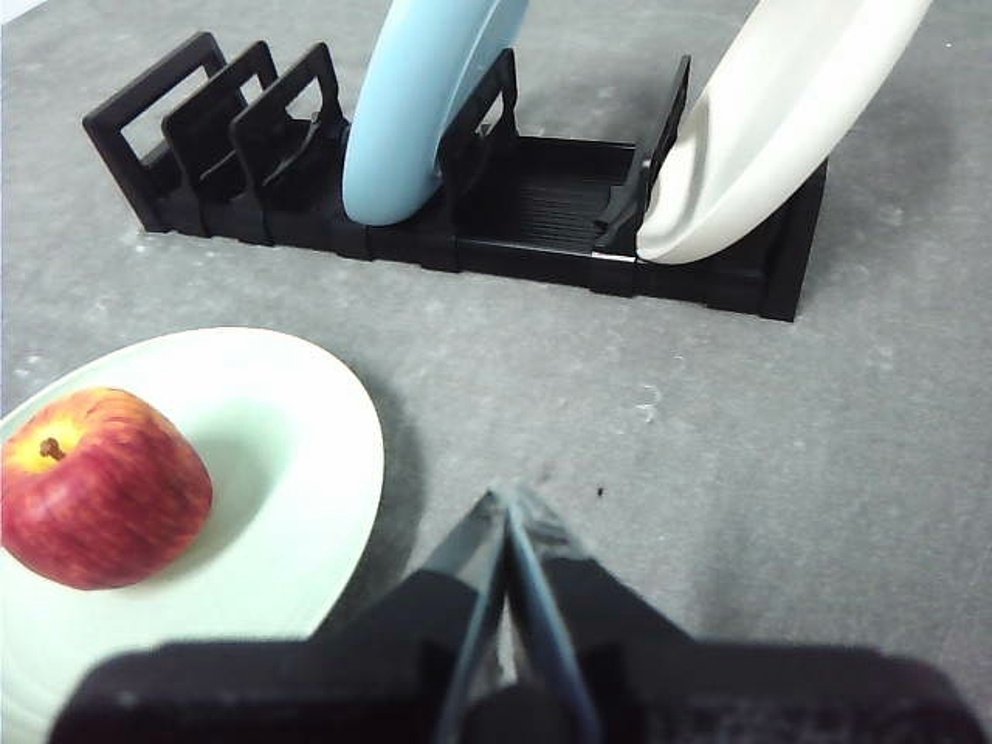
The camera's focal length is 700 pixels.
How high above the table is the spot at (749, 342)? 0.0 cm
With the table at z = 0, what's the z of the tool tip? 13.8 cm
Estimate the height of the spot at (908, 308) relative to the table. 0.0 cm
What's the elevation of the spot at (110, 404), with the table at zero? 7.1 cm
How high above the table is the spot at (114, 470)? 6.7 cm
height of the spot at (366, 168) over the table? 9.2 cm
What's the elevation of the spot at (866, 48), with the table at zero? 14.0 cm
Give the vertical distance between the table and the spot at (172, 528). 3.3 cm
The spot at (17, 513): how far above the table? 6.6 cm
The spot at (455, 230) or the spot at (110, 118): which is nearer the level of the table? The spot at (455, 230)
